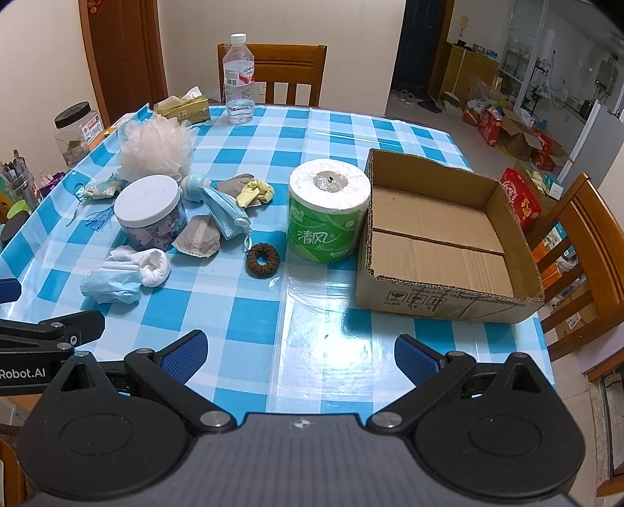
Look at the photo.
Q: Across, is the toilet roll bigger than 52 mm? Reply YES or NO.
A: YES
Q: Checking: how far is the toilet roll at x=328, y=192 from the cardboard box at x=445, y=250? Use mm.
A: 207
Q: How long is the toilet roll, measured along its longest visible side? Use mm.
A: 137
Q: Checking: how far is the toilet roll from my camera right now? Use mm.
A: 324
